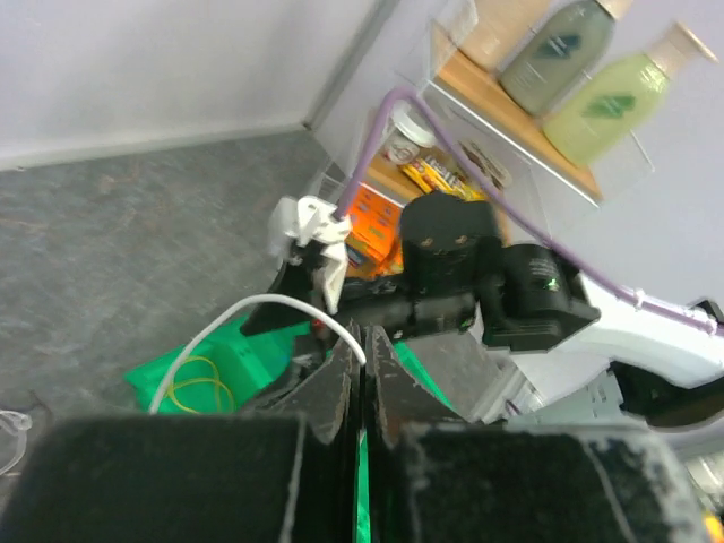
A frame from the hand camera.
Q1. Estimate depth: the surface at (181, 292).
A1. 64.2 cm

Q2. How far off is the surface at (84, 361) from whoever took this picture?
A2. 52.6 cm

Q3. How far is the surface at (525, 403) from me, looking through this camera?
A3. 93.1 cm

